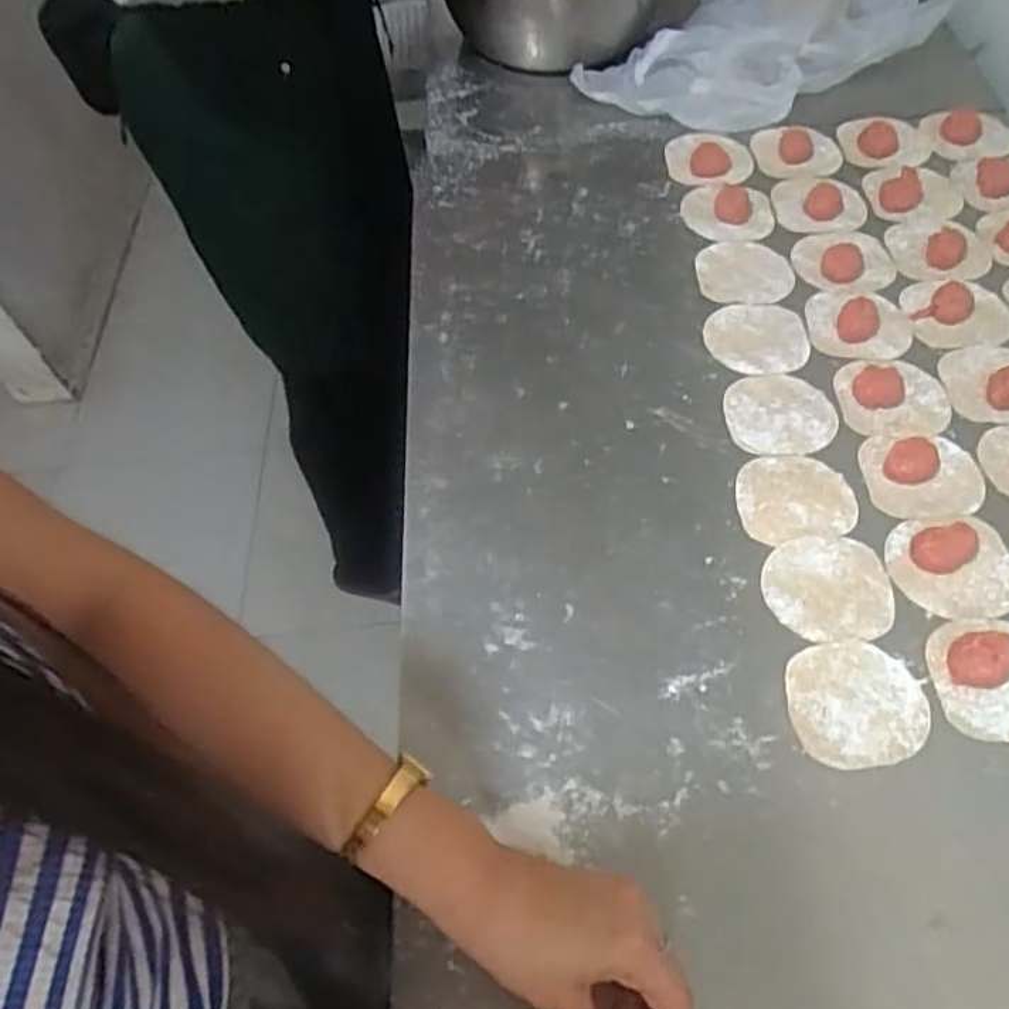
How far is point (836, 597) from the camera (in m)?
0.563
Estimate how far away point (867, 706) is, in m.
0.519
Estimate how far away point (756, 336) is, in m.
0.705
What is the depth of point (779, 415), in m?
0.653
